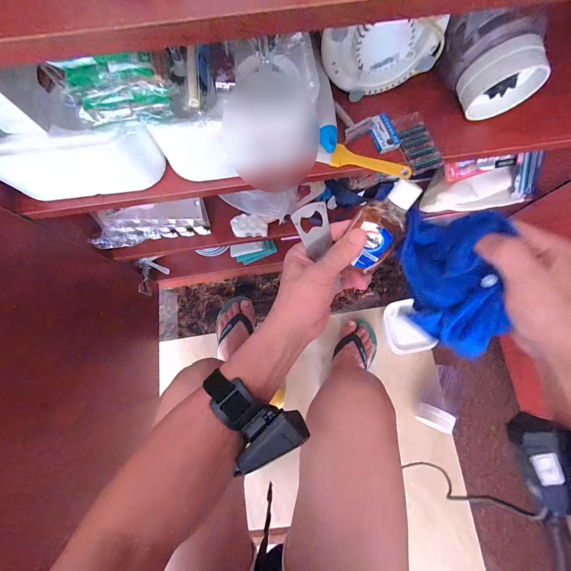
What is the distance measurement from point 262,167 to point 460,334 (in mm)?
294

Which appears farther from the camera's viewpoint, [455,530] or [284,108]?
[455,530]

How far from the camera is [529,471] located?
23.5 centimetres

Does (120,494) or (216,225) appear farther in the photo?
(216,225)

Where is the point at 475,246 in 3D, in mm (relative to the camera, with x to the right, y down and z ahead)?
(165, -34, 255)

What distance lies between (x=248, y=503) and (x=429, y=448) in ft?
1.648

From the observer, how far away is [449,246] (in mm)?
266

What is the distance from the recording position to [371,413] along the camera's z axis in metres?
0.328

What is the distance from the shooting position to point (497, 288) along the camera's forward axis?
249 millimetres

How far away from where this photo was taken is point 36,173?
0.347 m

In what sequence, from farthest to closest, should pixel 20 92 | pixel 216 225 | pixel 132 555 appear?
pixel 216 225 > pixel 20 92 > pixel 132 555

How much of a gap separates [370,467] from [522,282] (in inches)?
9.27

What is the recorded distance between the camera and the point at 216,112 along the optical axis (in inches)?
12.11

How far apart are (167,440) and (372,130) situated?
0.430m

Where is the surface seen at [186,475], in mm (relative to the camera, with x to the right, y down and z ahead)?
(-87, 167, 258)

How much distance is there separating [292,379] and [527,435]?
58.9 cm

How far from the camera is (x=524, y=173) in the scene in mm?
575

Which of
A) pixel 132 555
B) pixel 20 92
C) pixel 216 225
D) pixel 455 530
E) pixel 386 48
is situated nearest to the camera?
pixel 132 555

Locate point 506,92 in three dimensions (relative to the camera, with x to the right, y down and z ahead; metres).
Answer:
(0.277, -0.241, 0.367)

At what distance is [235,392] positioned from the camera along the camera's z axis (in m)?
0.272

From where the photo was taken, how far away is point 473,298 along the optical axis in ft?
0.854

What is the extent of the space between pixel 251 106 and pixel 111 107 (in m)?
0.138

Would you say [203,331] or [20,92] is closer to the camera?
[20,92]
